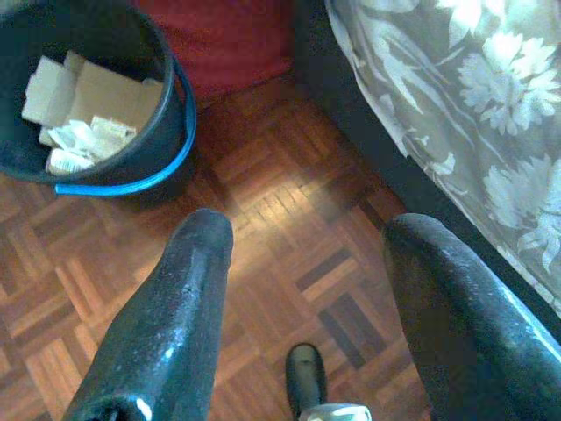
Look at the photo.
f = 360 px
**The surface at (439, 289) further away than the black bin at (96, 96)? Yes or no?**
No

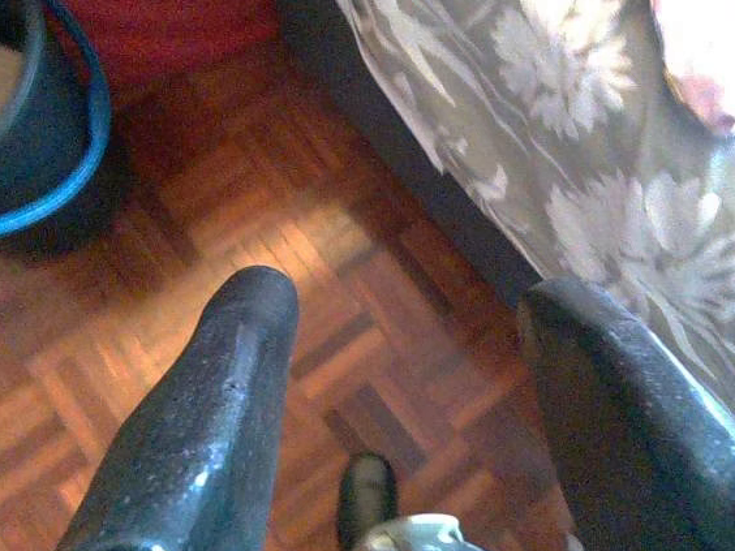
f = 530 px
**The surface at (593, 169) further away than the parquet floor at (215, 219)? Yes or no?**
No

